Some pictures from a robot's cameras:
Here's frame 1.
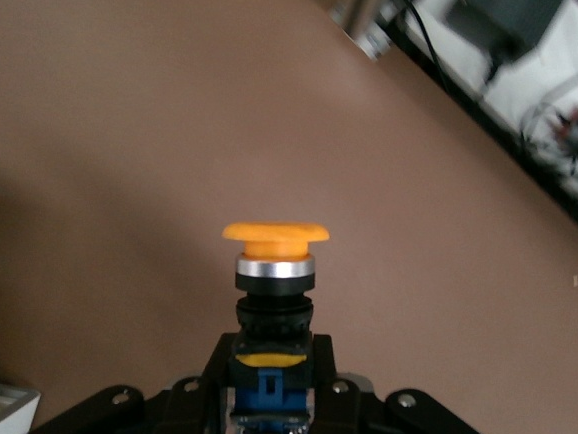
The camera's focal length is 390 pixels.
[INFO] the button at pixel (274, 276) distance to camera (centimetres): 12.8
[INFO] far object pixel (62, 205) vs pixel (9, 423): pixel (62, 205)
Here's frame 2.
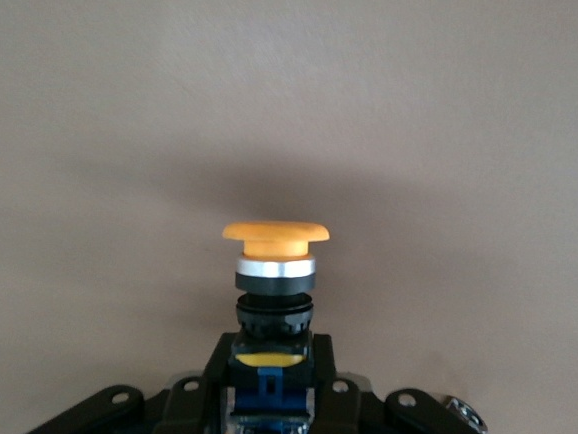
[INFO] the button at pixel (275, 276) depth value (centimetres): 13.0
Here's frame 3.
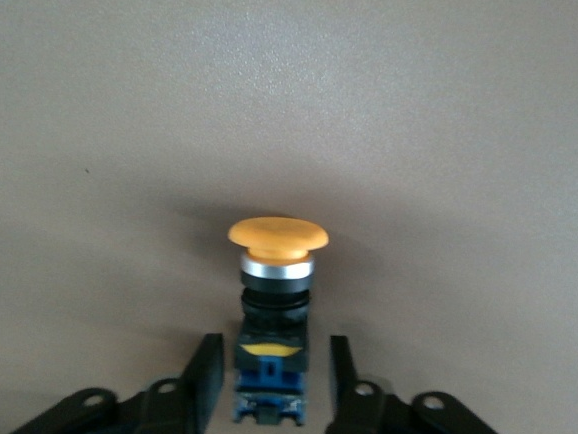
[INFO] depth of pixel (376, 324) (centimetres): 17.9
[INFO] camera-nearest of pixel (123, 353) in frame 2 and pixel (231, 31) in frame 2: pixel (231, 31) in frame 2
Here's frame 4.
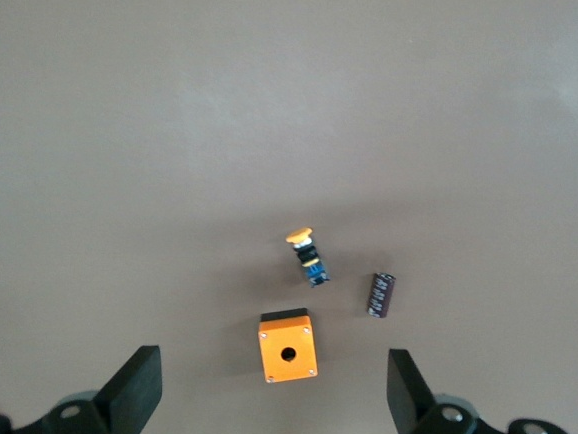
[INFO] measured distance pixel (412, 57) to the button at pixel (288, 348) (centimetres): 44.4
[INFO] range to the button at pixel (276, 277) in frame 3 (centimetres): 14.6
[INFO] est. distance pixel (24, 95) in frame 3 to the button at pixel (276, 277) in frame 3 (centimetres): 13.0
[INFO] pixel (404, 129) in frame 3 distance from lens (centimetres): 16.2
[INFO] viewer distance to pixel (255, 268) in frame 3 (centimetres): 14.7
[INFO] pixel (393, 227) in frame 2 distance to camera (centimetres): 25.1
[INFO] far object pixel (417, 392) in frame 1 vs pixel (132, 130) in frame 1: pixel (132, 130) in frame 1
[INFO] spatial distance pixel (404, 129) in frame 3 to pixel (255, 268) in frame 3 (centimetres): 8.5
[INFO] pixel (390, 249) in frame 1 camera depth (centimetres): 47.9
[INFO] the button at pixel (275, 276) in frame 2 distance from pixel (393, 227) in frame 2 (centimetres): 14.2
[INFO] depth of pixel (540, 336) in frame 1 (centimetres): 48.2
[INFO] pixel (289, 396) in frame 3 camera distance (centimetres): 15.1
